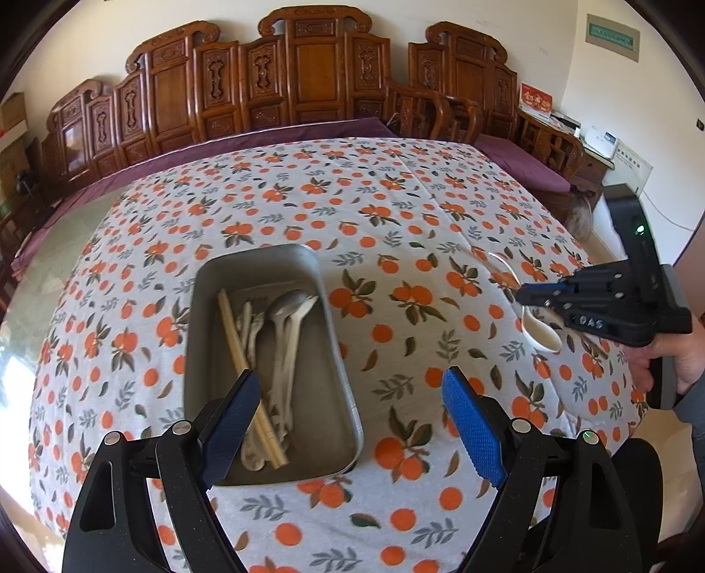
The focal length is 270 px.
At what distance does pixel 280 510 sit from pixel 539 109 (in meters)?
2.046

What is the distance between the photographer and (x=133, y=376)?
213mm

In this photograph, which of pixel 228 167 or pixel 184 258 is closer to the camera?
pixel 184 258

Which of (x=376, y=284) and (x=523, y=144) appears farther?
(x=523, y=144)

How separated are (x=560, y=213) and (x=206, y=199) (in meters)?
1.412

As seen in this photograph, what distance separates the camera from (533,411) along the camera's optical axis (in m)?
0.211

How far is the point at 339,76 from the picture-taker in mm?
936

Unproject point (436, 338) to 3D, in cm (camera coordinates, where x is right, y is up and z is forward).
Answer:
(8.5, -3.9, 26.3)

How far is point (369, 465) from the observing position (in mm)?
187

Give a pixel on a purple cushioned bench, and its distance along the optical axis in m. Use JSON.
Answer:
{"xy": [520, 163], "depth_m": 0.879}

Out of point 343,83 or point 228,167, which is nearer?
point 228,167

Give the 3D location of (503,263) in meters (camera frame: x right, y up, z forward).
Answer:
(0.215, 0.051, 0.340)

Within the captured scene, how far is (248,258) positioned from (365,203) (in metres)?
0.222

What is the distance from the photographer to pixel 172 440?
6.2cm

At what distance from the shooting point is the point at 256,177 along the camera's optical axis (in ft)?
1.519

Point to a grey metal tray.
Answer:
[339, 375]

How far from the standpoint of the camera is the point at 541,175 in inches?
33.16

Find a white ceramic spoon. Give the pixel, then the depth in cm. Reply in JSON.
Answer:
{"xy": [544, 335], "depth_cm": 25.2}

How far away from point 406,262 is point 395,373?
0.147 meters

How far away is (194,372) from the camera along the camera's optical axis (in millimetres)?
185
